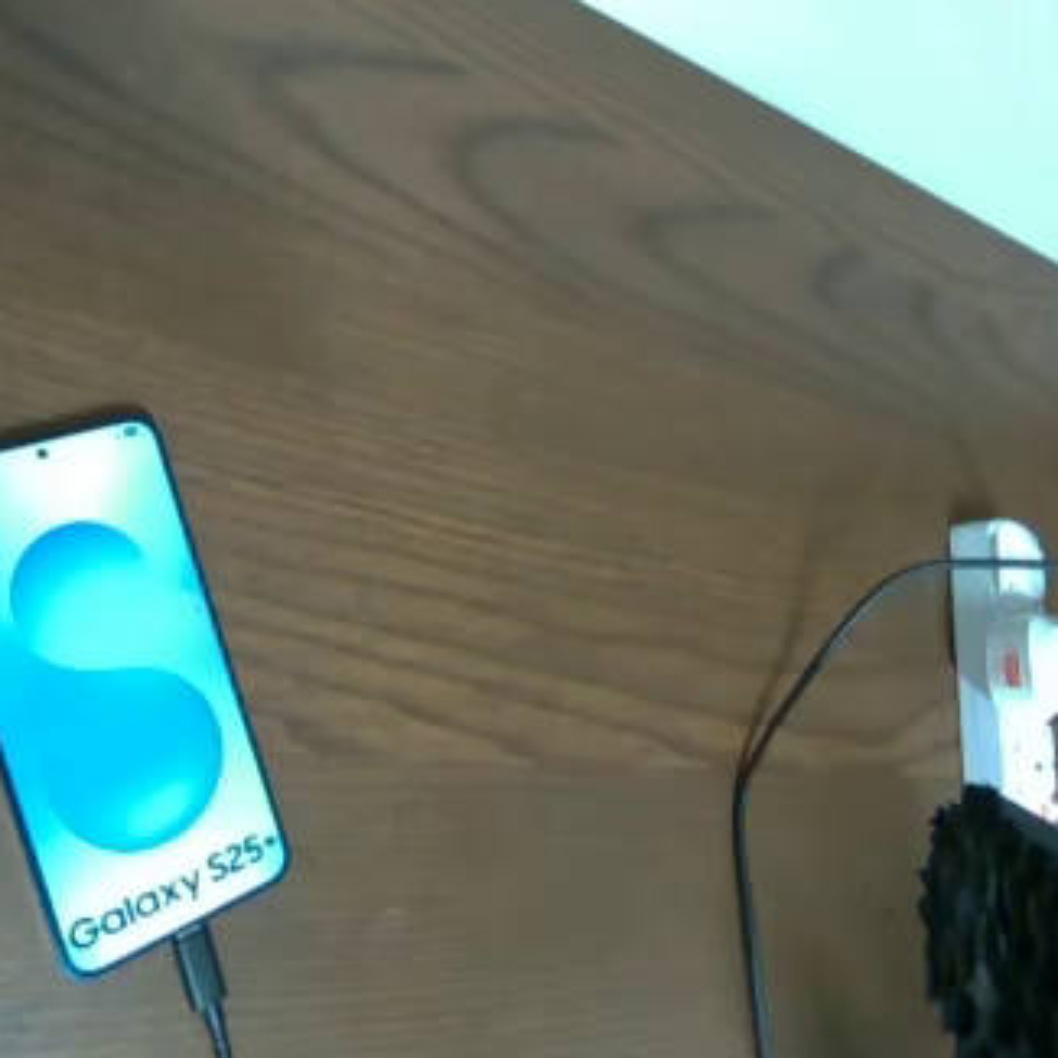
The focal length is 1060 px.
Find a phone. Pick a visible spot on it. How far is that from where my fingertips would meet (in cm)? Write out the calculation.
Where the fingertips would meet: at (437, 854), depth: about 9.5 cm
Phone: at (66, 564), depth: about 31.9 cm
Forward = object depth - fingertip depth = 31.9 - 9.5 = 22.4 cm
Right of the fingertips: about -11.4 cm
Down from the fingertips: about -0.8 cm
Distance = sqrt(forward^2 + right^2 + down^2) = sqrt(22.4^2 + (-11.4)^2 + (-0.8)^2) = 25.1 cm
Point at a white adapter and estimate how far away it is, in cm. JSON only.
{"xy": [1030, 678], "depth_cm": 53.6}
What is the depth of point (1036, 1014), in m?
0.083
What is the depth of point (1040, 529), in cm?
66.3
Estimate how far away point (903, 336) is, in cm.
60.8
